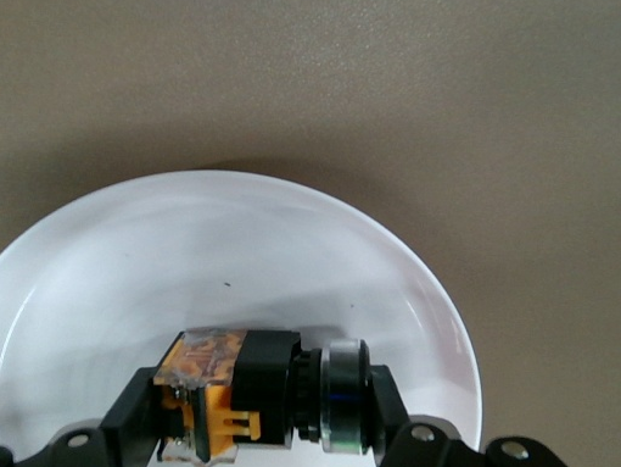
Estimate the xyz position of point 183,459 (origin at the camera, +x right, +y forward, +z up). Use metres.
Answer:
(-0.039, 0.145, -0.069)

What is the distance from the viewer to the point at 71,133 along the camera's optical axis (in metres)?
0.15

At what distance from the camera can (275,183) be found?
14.7cm

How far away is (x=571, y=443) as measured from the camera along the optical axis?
7.88 inches

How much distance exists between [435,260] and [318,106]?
7.0 cm

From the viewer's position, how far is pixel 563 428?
198mm

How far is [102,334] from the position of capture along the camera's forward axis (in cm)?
16.7

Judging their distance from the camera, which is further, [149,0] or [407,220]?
[407,220]

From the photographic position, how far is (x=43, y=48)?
0.14 m

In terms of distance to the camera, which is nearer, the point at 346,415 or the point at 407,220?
the point at 346,415

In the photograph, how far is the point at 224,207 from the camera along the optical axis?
156 mm

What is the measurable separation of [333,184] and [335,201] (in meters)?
0.02

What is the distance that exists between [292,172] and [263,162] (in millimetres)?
11

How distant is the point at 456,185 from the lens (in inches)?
6.63

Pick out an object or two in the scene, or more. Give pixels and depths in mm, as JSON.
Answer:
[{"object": "orange switch", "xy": [256, 395], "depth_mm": 139}]

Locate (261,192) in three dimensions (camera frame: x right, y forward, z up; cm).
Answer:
(-1.6, 15.3, 1.4)

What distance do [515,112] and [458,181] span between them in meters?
0.03
